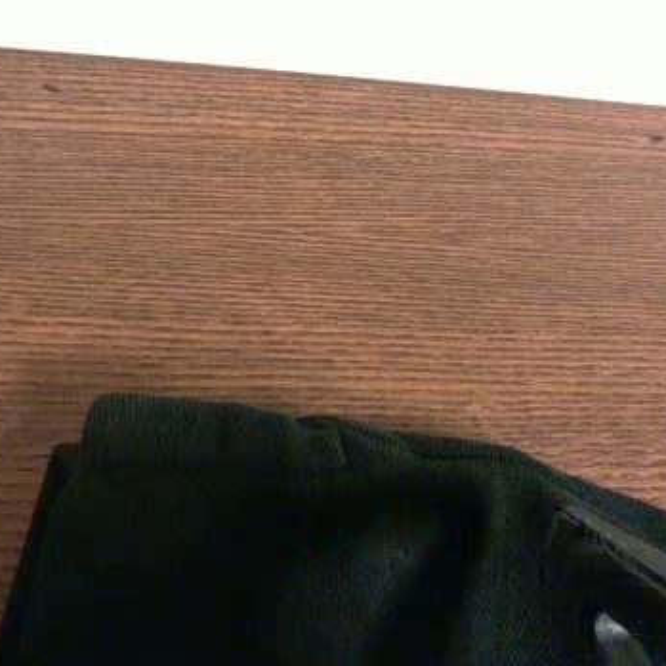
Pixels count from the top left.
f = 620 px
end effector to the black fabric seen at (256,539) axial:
10 mm
